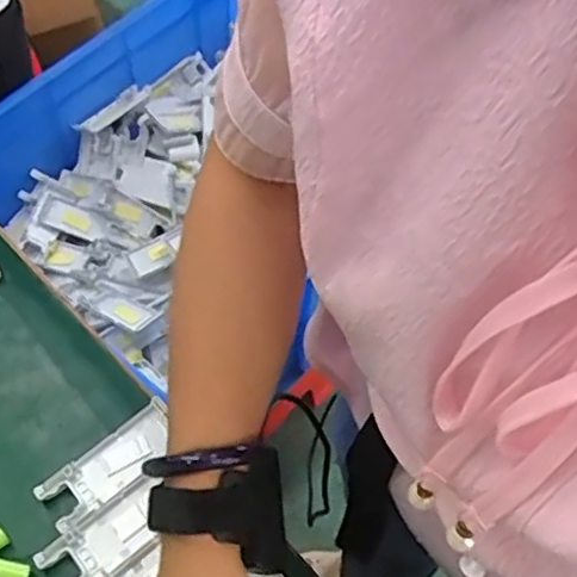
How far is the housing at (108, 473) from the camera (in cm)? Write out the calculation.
Opposite edges: (41, 501), (166, 406)
Real span ≈ 10.8 cm
Apparent span = sqrt((166 - 41)^2 + (501 - 406)^2) = 157 px
Focal length ≈ 740 px
Distance from the camera = focal length * real span / apparent span = 740 * 10.8 / 157 = 50.9 cm
